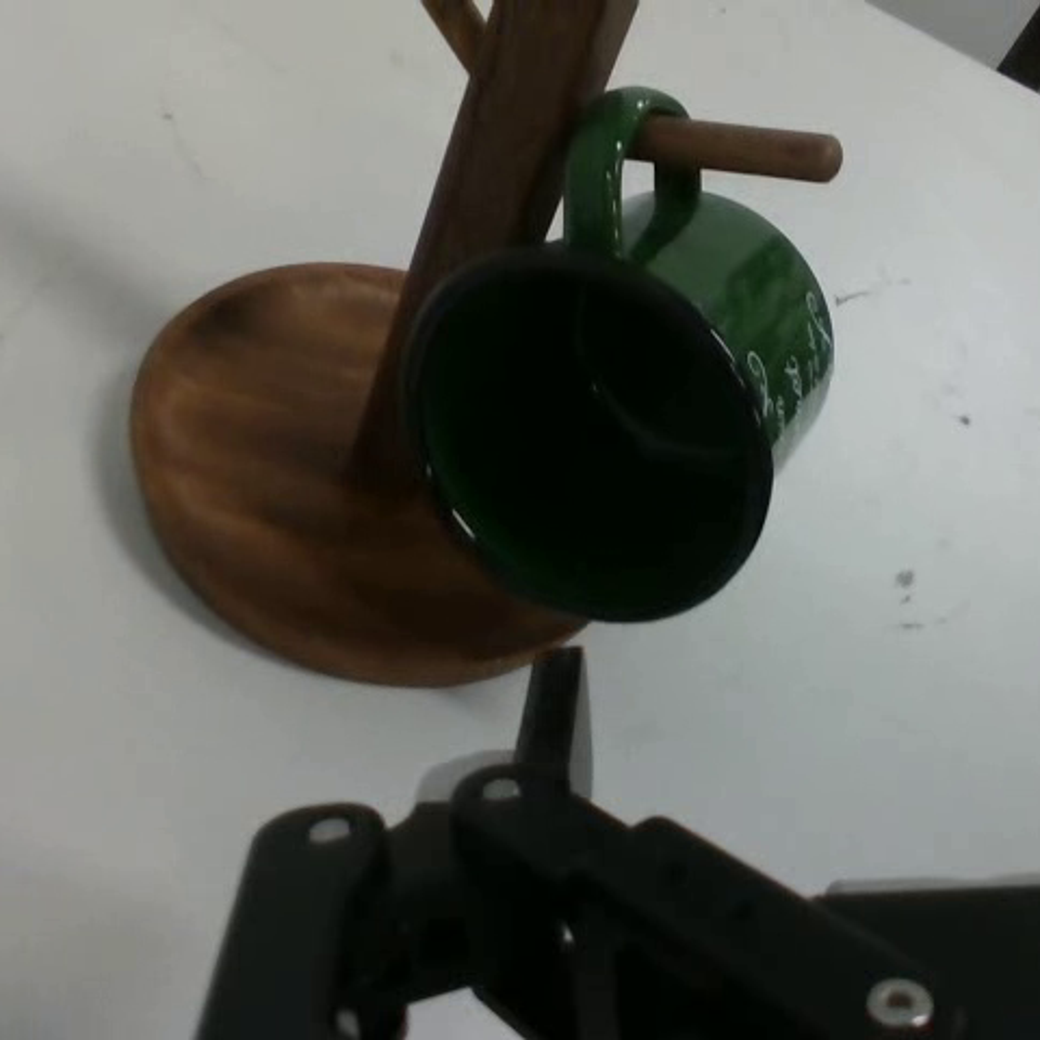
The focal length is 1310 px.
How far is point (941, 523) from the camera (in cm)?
48.4
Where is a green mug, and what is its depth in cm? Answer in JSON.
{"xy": [616, 380], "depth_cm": 36.3}
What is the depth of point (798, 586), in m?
0.435
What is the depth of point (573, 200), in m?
0.277
